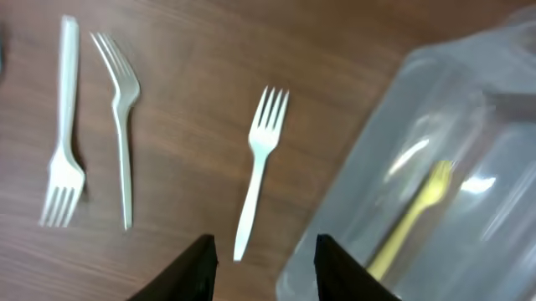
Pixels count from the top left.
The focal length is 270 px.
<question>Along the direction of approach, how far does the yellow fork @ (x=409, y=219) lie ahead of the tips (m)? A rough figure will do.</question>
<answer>0.16</answer>
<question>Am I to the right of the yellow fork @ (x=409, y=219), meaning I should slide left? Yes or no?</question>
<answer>No.</answer>
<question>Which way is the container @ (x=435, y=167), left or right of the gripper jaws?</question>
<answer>right</answer>
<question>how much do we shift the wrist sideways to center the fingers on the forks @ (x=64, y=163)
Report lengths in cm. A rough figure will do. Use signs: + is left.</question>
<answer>17</answer>
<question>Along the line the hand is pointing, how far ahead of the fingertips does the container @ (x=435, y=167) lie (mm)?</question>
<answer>174</answer>
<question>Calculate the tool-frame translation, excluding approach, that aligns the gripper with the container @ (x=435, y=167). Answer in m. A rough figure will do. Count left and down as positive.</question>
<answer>(-0.17, 0.07)</answer>
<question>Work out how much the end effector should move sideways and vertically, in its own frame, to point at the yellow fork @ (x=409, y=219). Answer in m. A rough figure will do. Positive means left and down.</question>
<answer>(-0.15, 0.13)</answer>
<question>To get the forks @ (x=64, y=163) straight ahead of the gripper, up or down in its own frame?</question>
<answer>down</answer>
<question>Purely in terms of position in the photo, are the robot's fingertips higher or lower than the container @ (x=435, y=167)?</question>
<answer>Lower.</answer>
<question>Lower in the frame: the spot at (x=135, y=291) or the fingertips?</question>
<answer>The spot at (x=135, y=291).</answer>
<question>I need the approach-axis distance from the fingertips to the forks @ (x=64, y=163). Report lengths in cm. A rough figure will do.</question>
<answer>13</answer>
